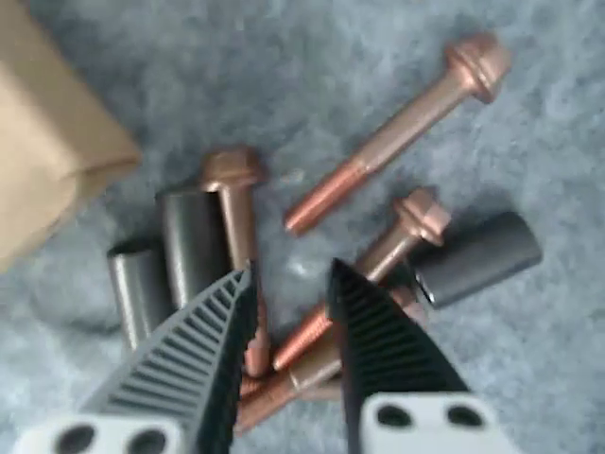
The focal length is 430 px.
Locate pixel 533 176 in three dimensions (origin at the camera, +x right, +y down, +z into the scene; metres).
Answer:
(0.073, -0.015, 0.132)

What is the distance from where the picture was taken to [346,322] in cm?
10.0

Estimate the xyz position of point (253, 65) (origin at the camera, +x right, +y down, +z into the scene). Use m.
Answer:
(-0.012, -0.046, 0.124)

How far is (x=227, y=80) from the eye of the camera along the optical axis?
0.125 metres

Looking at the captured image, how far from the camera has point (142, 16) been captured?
0.119 metres

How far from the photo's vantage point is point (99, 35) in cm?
12.1

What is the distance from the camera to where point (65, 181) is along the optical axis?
0.094 m

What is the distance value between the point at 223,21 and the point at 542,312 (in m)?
0.137

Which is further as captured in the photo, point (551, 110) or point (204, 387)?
point (551, 110)

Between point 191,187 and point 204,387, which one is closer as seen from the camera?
point 204,387

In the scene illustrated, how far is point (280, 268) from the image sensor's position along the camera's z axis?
14.1 cm

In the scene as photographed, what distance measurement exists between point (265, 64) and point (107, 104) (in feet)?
0.157

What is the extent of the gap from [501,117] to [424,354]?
0.077m

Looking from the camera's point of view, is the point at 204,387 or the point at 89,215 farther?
the point at 89,215

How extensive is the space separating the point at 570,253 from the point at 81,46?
0.161 m

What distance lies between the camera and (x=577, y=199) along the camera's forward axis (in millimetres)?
134

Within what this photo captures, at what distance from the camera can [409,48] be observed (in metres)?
0.123

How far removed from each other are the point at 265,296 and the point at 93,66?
0.285 feet

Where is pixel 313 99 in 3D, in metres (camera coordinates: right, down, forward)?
(0.006, -0.037, 0.127)

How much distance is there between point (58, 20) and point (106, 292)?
8.3 cm

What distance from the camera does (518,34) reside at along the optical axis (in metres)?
0.121
